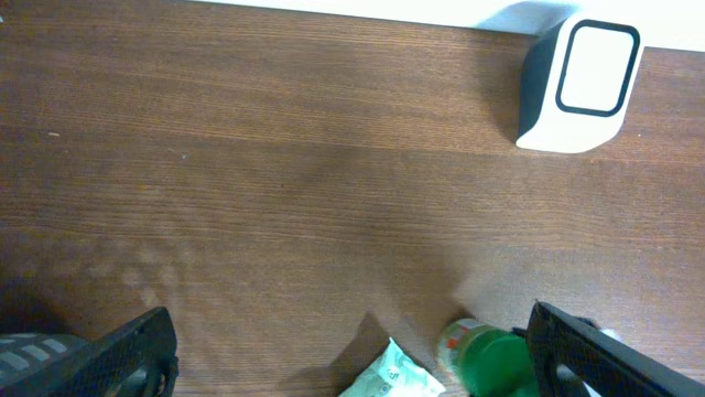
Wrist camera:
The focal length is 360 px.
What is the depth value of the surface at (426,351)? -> 38.4cm
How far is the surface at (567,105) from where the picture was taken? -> 35.6cm
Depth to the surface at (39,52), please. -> 36.7cm
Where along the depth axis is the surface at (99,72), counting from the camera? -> 37.2cm
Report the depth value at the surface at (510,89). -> 42.5cm
